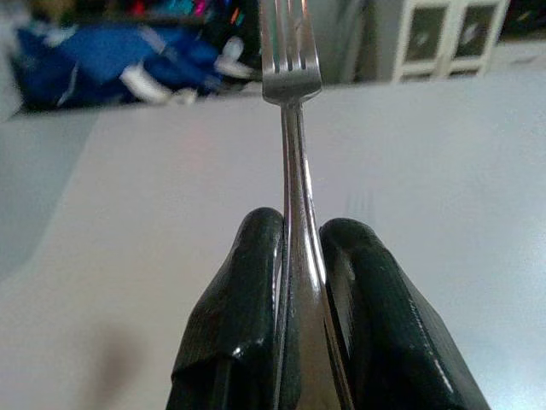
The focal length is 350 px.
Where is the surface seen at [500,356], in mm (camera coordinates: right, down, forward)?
(129, 88, 200)

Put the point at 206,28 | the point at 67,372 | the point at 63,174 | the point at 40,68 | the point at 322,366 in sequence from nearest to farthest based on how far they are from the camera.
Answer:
the point at 322,366 → the point at 67,372 → the point at 63,174 → the point at 40,68 → the point at 206,28

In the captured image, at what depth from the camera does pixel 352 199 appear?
1.147 feet

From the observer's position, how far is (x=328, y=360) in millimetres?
69

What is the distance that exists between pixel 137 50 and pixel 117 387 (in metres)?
0.680

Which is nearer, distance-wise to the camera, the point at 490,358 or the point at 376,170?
the point at 490,358

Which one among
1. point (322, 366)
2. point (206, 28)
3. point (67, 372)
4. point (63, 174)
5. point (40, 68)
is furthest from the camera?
point (206, 28)

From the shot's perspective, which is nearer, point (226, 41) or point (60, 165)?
point (60, 165)

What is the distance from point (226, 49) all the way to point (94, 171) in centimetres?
62.7

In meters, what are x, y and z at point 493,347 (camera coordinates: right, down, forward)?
(0.128, 0.084, 0.205)

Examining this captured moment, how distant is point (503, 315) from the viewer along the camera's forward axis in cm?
22.4

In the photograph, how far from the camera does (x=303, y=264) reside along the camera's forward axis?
0.278ft

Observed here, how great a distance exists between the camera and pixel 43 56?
0.651m

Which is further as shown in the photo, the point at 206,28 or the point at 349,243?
the point at 206,28

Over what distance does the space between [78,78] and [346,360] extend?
764 millimetres

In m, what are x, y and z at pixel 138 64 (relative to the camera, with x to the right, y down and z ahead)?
(-0.276, -0.279, 0.695)

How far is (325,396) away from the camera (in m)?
0.066

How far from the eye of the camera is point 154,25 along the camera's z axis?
751 millimetres

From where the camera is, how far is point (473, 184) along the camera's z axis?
1.231 ft

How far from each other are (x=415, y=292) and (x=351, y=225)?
2.5 centimetres

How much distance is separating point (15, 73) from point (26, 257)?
0.579 m

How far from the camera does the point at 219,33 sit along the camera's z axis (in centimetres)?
90.3

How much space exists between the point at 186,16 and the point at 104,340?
2.779 ft
